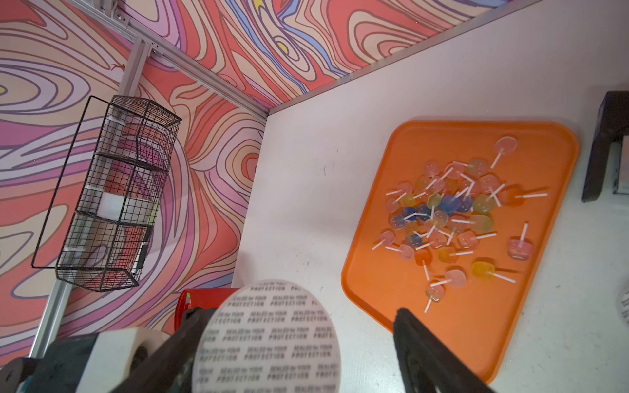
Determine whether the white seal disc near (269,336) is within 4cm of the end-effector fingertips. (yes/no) yes
